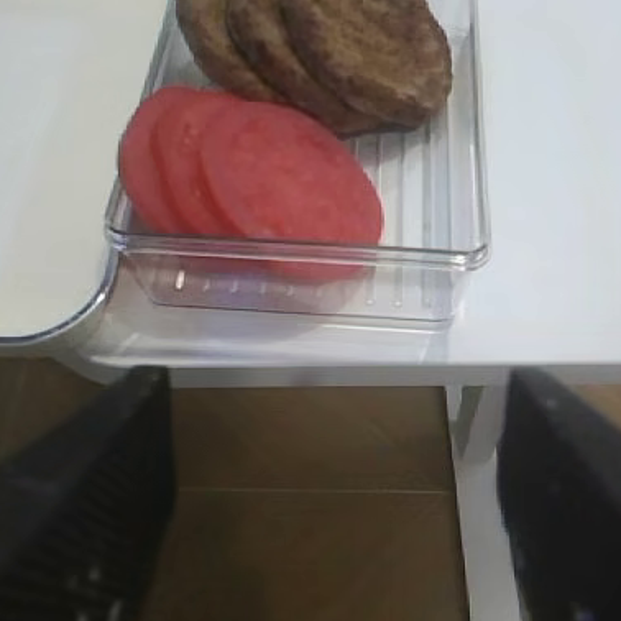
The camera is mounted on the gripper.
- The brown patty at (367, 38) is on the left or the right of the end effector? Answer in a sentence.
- Measured against the claw, the brown patty at (367, 38) lies right.
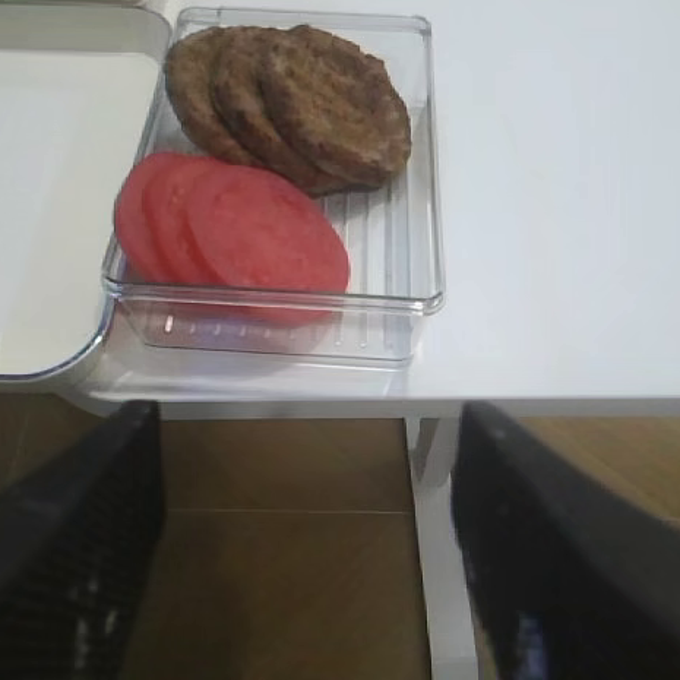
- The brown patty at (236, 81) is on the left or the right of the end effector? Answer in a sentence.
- Measured against the claw, the brown patty at (236, 81) lies left.
